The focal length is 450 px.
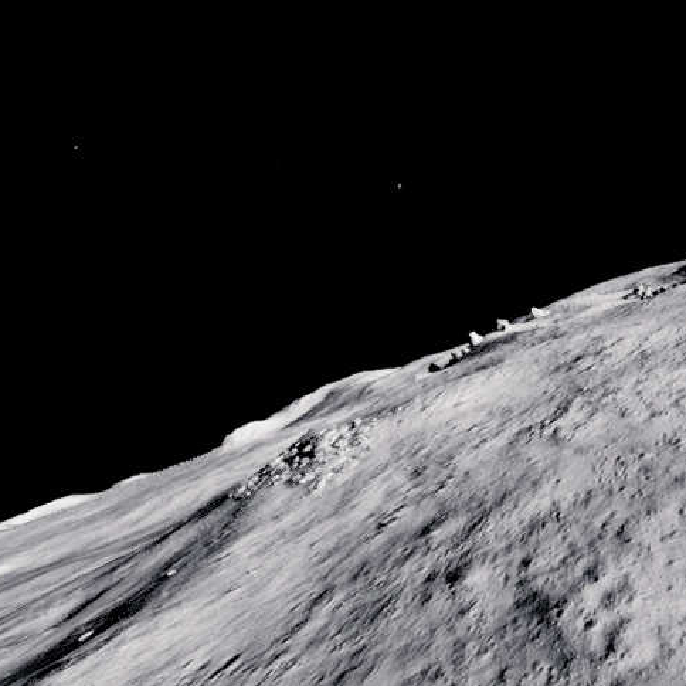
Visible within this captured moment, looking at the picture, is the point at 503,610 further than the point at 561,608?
Yes

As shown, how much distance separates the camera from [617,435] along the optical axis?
19696 millimetres

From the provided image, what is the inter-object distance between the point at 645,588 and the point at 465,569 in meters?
5.52

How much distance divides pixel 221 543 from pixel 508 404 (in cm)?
2119

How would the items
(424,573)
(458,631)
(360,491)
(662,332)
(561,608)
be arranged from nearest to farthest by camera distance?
1. (561,608)
2. (458,631)
3. (424,573)
4. (360,491)
5. (662,332)

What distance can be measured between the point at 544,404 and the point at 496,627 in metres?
17.9

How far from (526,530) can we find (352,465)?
16652 mm

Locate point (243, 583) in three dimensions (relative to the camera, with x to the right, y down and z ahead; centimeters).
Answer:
(-492, 1196, 2181)

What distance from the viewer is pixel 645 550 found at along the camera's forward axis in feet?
40.7

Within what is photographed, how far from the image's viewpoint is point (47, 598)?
46.7 m

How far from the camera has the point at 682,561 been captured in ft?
37.6

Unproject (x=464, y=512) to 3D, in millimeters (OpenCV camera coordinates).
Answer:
(5196, 7359, 19062)

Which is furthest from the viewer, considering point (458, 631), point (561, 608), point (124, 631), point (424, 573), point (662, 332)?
point (662, 332)

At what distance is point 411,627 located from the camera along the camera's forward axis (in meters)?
13.4

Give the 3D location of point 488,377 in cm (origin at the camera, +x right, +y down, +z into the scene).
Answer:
(1215, 312, 3772)

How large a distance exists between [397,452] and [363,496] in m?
5.31

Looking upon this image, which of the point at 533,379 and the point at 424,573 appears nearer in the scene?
the point at 424,573

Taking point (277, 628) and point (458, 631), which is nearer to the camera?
point (458, 631)

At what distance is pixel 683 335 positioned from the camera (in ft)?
95.5

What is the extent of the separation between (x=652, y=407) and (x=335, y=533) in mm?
16359

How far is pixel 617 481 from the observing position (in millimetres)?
16308

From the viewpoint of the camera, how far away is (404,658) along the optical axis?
480 inches

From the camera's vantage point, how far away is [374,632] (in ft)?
45.5
